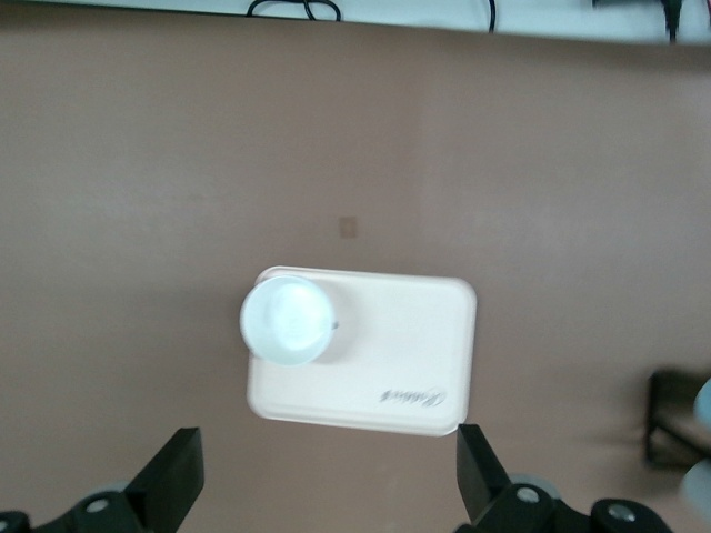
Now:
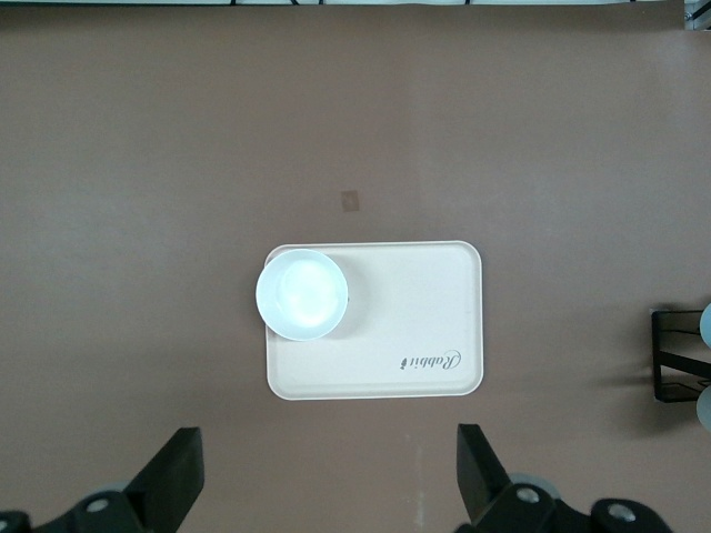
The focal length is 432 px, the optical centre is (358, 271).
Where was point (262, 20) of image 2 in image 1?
[276, 33]
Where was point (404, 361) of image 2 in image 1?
[387, 393]
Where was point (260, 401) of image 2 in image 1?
[240, 416]
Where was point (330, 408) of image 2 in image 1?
[308, 431]
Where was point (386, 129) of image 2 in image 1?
[391, 156]
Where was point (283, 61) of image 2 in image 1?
[294, 78]
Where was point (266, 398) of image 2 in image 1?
[245, 414]
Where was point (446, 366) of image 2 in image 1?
[427, 404]
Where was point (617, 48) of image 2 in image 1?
[648, 90]
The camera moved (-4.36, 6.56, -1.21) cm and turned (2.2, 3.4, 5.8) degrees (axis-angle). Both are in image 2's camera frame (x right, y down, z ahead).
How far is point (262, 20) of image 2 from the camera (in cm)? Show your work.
In image 1: (276, 33)
Lens distortion: small
Without the rotation = (276, 33) rotated by (-2.2, -3.4, -5.8) degrees = (228, 62)
Parallax in y = 62 − 20 = 42 px
Pixels from centre = 62 − 271 = -209 px
Depth = (focal length × move down − pixels from centre × move ahead) ÷ parallax = (432 × 6.56 − (-209) × (-1.21)) ÷ 42 = (2833.92 − 252.89) ÷ 42 = 2581.03 ÷ 42 = 61.5 cm
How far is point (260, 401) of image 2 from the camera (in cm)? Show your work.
In image 1: (240, 416)
Lens distortion: small
Without the rotation = (240, 416) rotated by (-2.2, -3.4, -5.8) degrees = (227, 450)
Parallax in y = 450 − 401 = 49 px
Pixels from centre = 450 − 271 = 179 px
Depth = (focal length × move down − pixels from centre × move ahead) ÷ parallax = (432 × 6.56 − 179 × (-1.21)) ÷ 49 = (2833.92 − (-216.59)) ÷ 49 = 3050.51 ÷ 49 = 62.3 cm
